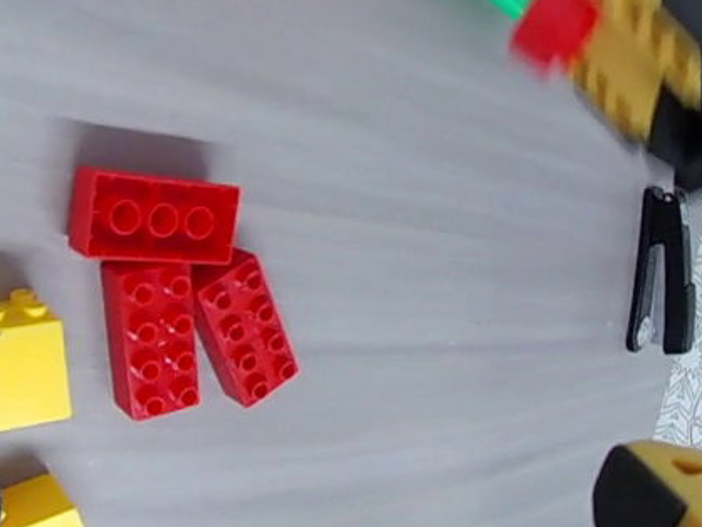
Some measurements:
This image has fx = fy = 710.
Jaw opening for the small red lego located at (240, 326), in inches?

1.3 in

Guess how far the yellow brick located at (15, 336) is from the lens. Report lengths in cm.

22.3 cm

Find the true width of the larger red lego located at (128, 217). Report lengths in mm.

32 mm

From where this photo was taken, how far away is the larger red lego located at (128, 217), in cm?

25.9 cm

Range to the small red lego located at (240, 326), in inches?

11.5 in

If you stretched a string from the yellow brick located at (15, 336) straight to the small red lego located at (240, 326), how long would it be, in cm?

10.1 cm

